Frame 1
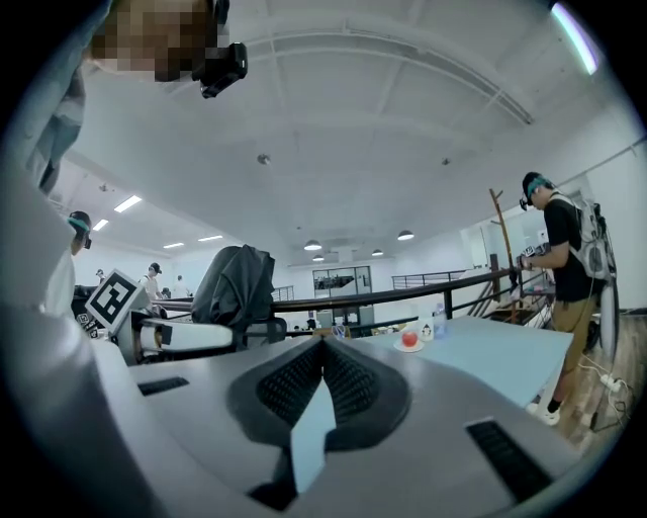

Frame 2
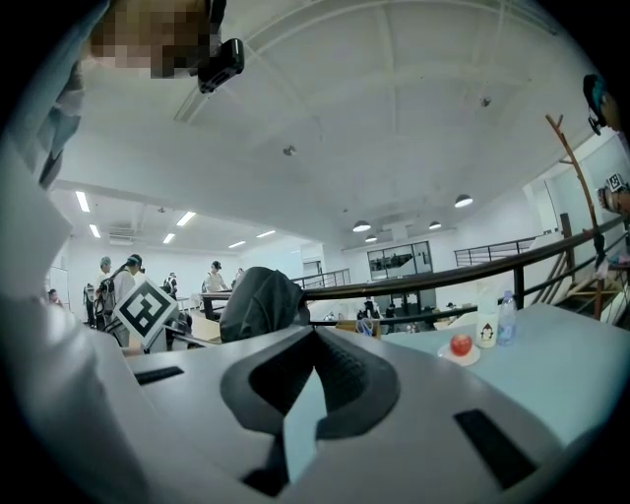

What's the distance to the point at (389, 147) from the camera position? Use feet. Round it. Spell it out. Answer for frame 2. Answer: Nine feet.
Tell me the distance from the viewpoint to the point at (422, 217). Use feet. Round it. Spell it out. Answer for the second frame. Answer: Seventeen feet.
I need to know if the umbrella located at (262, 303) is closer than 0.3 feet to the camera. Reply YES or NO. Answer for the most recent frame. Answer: NO.
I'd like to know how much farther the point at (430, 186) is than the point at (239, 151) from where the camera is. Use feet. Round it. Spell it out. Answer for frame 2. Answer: Five feet.
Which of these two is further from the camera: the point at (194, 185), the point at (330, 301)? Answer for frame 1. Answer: The point at (194, 185).
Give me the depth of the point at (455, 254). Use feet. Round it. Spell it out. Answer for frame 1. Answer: Thirteen feet.
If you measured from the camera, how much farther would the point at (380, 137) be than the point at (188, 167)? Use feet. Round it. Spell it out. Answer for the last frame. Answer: Three feet.
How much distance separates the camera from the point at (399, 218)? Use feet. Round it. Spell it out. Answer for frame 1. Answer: Seventeen feet.
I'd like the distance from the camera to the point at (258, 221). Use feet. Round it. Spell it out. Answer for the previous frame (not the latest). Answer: Thirteen feet.
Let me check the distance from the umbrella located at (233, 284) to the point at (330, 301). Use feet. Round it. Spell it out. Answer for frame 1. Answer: Three feet.
